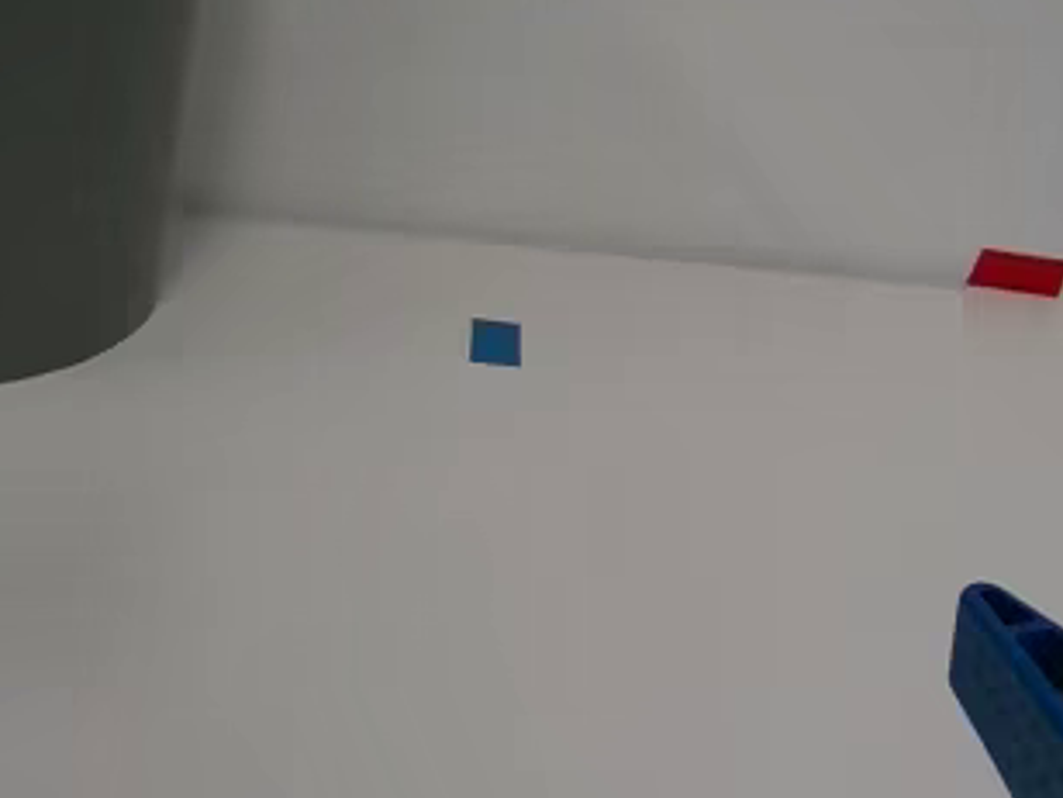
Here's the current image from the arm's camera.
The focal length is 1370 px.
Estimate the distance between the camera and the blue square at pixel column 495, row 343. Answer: about 20.3 inches
